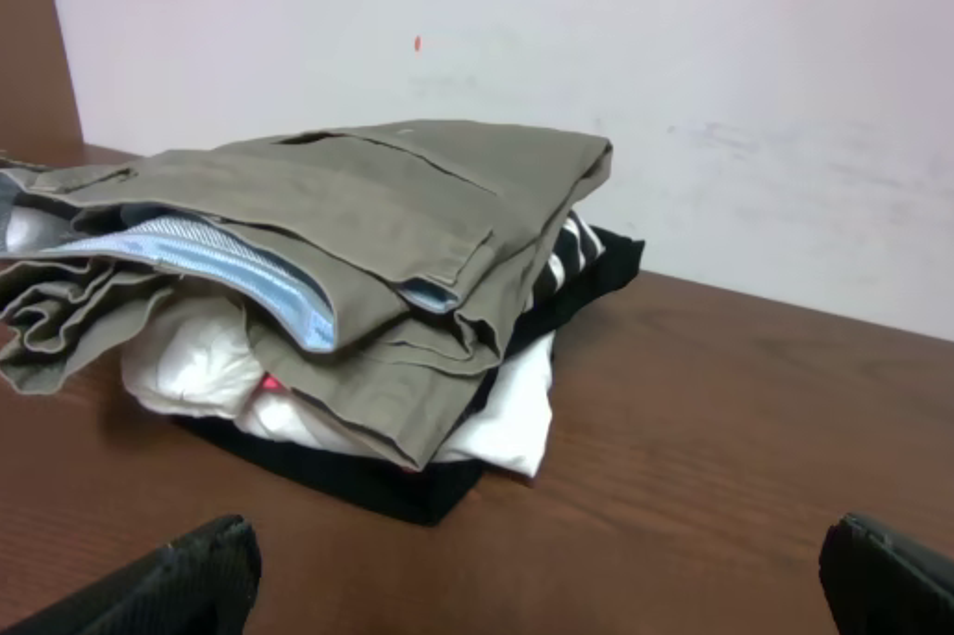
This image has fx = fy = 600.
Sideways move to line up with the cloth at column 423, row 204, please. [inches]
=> Measured left/right from the fingertips, the cloth at column 423, row 204 sits 2.2 inches left.
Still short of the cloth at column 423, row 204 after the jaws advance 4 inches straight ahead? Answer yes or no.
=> yes
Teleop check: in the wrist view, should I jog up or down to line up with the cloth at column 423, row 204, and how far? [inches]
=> In the gripper's frame, the cloth at column 423, row 204 sits relative to its pointing line, up or down, at 0.2 inches up.
